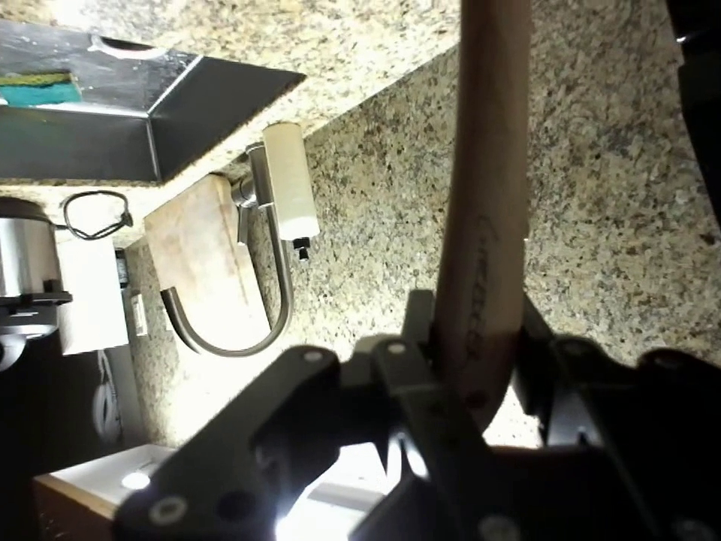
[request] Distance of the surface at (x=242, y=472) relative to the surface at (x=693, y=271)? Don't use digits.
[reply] Fifty-four centimetres.
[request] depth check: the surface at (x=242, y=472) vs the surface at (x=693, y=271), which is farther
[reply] The surface at (x=693, y=271).
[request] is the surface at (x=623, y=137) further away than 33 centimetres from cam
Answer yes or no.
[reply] Yes.
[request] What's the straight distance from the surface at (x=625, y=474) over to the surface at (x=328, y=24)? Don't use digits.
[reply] Sixty centimetres.
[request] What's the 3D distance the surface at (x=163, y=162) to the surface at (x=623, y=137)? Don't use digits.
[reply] Eighty-six centimetres.
